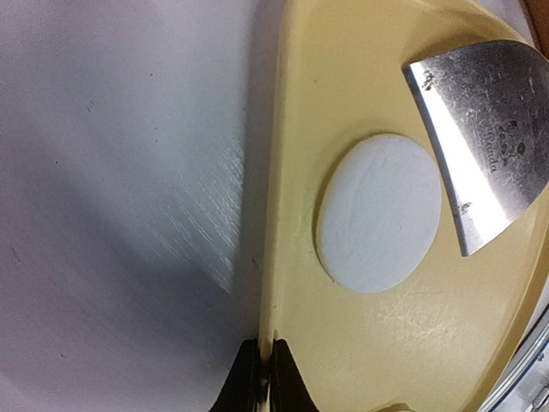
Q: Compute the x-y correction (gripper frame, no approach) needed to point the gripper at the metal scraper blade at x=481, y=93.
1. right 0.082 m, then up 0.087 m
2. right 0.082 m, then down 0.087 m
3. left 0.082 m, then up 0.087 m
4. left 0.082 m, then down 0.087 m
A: 1
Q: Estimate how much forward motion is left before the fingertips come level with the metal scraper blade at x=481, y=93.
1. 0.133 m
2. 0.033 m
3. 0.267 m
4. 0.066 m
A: 2
